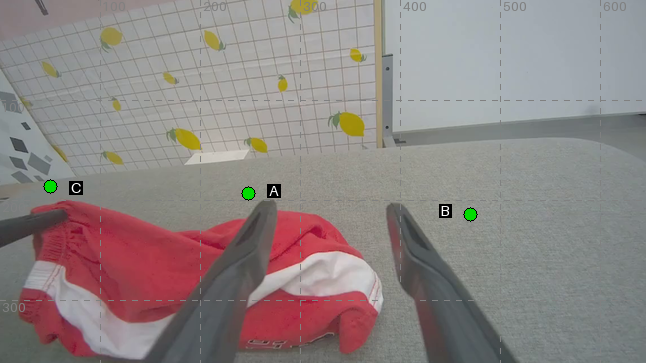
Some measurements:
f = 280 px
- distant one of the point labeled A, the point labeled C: the point labeled C
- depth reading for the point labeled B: 28.0 cm
